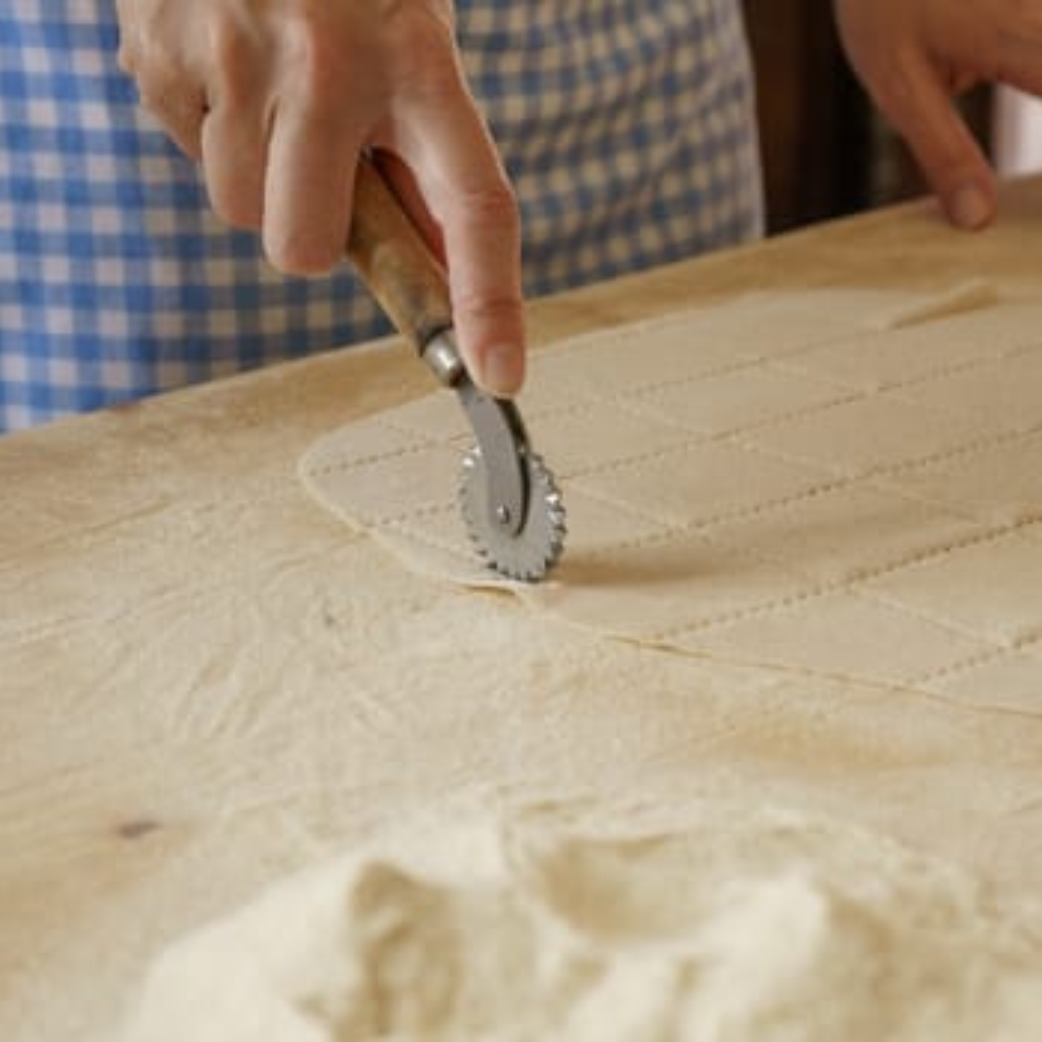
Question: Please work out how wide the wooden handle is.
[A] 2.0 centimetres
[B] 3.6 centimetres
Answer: A

